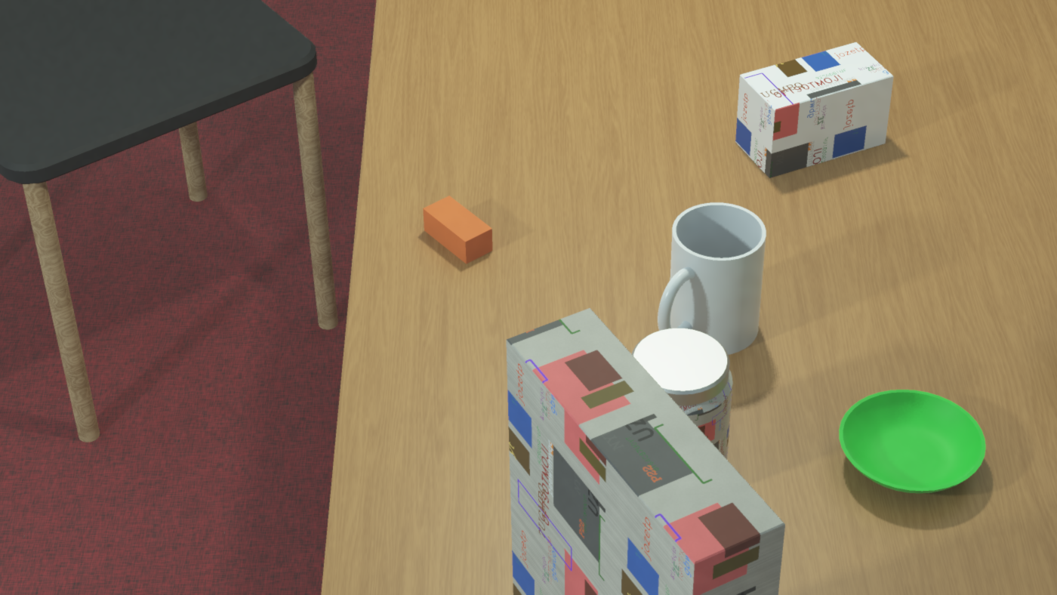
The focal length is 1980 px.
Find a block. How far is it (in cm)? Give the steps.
Location: (457, 229)
Edge pixels: (428, 206), (487, 252)
Span in pixels = sqrt((487 - 428)^2 + (252 - 206)^2) = 75 px
True span ≈ 6.7 cm
Depth = focal length * true span / span in pixels = 1980 * 6.7 / 75 = 176.9 cm
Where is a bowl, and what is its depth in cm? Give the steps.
Location: (912, 441)
Edge pixels: (839, 429), (985, 453)
Span in pixels = sqrt((985 - 839)^2 + (453 - 429)^2) = 148 px
True span ≈ 11.0 cm
Depth = focal length * true span / span in pixels = 1980 * 11.0 / 148 = 147.2 cm
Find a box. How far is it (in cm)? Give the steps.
Location: (813, 109)
Edge pixels: (736, 131), (892, 87)
Span in pixels = sqrt((892 - 736)^2 + (131 - 87)^2) = 162 px
True span ≈ 14.5 cm
Depth = focal length * true span / span in pixels = 1980 * 14.5 / 162 = 177.2 cm
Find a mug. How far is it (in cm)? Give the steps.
Location: (714, 282)
Edge pixels: (670, 269), (761, 284)
Span in pixels = sqrt((761 - 670)^2 + (284 - 269)^2) = 92 px
True span ≈ 7.3 cm
Depth = focal length * true span / span in pixels = 1980 * 7.3 / 92 = 157.1 cm
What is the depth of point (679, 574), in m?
1.026
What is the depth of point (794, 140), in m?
1.772
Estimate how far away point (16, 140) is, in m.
2.403
